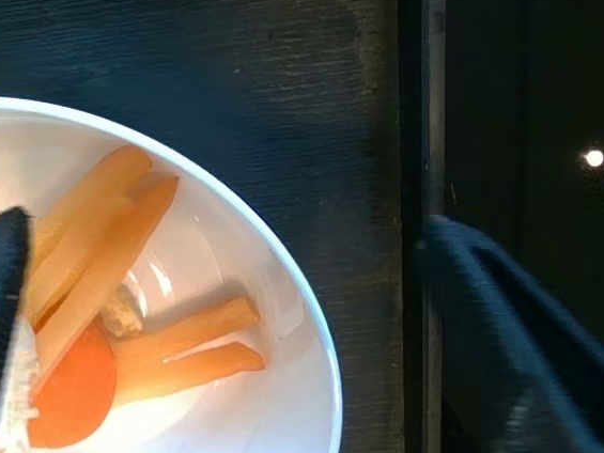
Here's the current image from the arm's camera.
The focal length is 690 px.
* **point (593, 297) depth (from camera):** 182mm
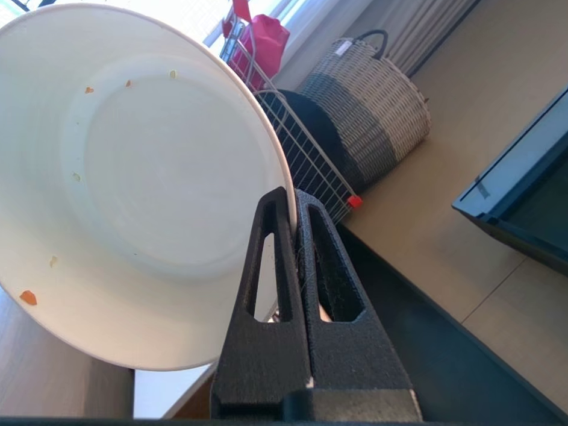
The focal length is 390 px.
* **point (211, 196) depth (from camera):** 155mm
